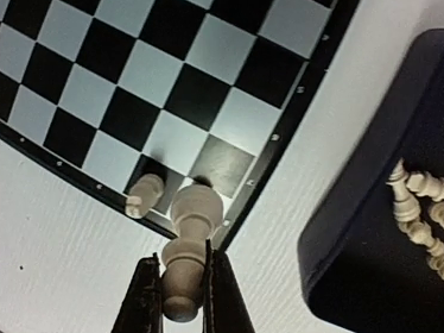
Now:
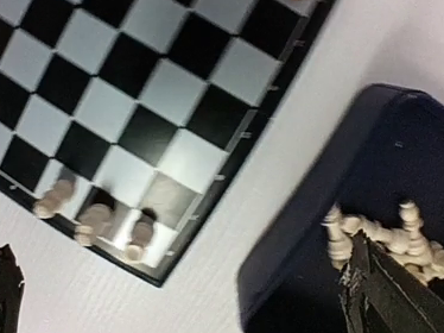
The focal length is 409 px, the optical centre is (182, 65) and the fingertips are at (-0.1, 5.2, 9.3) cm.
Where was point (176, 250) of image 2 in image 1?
[233, 219]
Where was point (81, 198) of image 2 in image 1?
[130, 169]
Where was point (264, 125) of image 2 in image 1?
[320, 79]
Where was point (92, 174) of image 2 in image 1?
[141, 142]
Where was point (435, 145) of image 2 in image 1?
out of view
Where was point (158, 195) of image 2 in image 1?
[211, 161]
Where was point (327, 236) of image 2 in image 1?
[392, 196]
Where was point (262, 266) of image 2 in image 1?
[325, 232]
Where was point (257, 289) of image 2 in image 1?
[319, 257]
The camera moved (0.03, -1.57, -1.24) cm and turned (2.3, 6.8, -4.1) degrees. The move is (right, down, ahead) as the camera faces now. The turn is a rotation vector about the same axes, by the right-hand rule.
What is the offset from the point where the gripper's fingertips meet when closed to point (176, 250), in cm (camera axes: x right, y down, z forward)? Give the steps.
Same point in image 1: (233, 219)
Lens distortion: too large to triangulate
Estimated depth ≈ 25.3 cm
Right of the camera ≈ -0.4 cm
Down from the camera ≈ 12.3 cm
Offset = (right, down, depth) − fingertips = (-0.4, 12.3, 25.3) − (-0.1, 5.2, 9.3) = (-0.3, 7.1, 16.0) cm
If I closed now, would that point be between the fingertips? no
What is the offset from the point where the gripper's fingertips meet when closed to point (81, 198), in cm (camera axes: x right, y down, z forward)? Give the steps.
Same point in image 1: (130, 169)
Lens distortion: too large to triangulate
Estimated depth ≈ 25.6 cm
Right of the camera ≈ -6.7 cm
Down from the camera ≈ 8.8 cm
Offset = (right, down, depth) − fingertips = (-6.7, 8.8, 25.6) − (-0.1, 5.2, 9.3) = (-6.6, 3.6, 16.3) cm
If I closed now, would that point be between the fingertips? no
